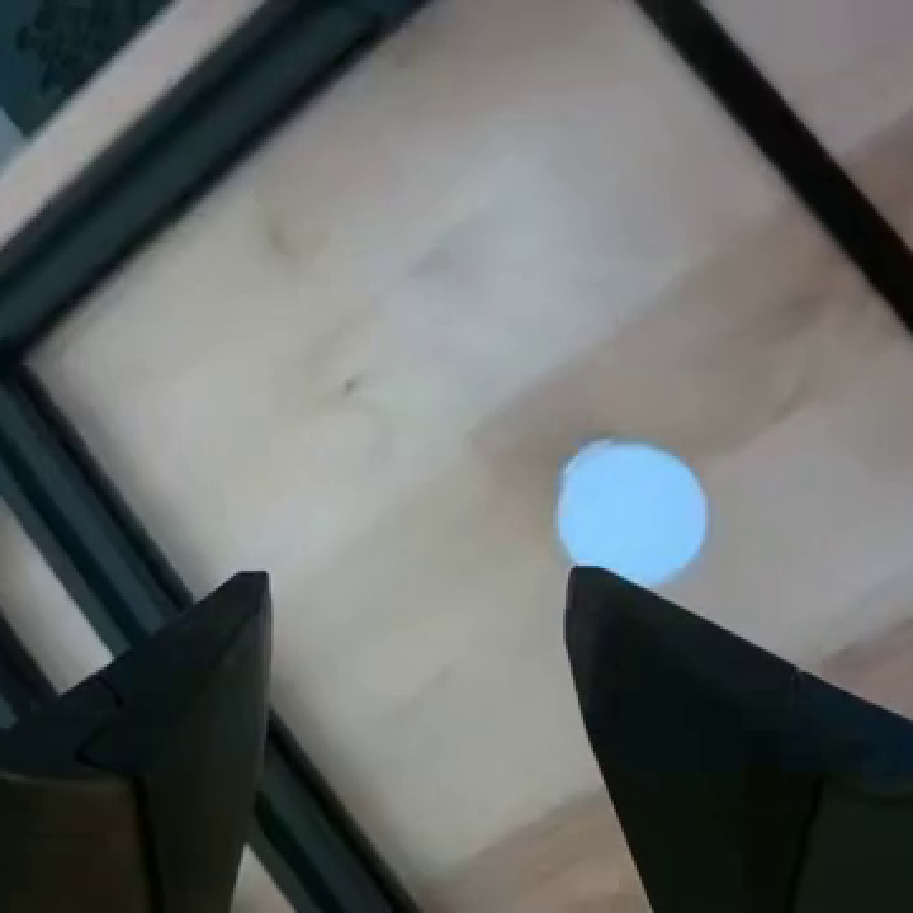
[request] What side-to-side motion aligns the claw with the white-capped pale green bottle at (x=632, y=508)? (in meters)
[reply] Compared with the fingertips, the white-capped pale green bottle at (x=632, y=508) sits off to the side by 0.043 meters right.
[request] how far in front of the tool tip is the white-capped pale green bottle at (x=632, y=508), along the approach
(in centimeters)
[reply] The forward distance from the fingertips along the tool axis to the white-capped pale green bottle at (x=632, y=508) is 4.4 centimeters.
